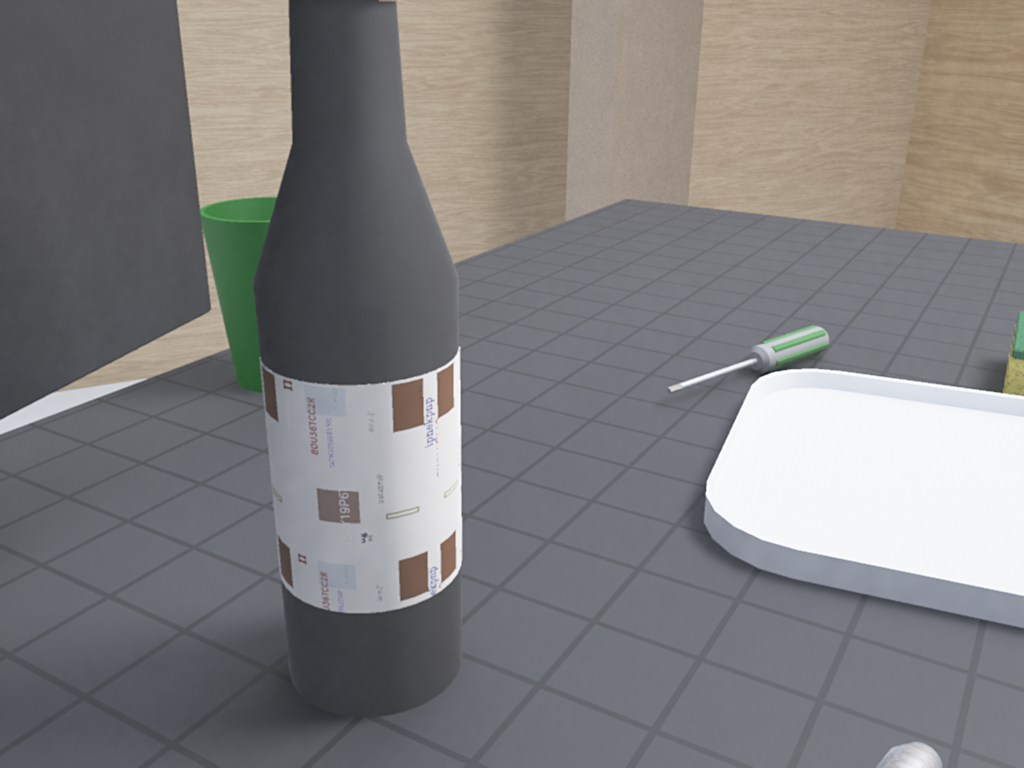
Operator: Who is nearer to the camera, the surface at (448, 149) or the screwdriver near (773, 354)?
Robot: screwdriver near (773, 354)
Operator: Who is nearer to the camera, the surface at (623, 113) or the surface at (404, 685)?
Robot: surface at (404, 685)
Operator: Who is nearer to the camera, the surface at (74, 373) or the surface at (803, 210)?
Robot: surface at (74, 373)
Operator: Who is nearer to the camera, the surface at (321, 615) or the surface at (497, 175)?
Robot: surface at (321, 615)
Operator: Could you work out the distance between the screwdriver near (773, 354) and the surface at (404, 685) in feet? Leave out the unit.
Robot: 1.2
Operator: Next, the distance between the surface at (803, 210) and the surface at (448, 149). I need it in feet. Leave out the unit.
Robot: 5.0
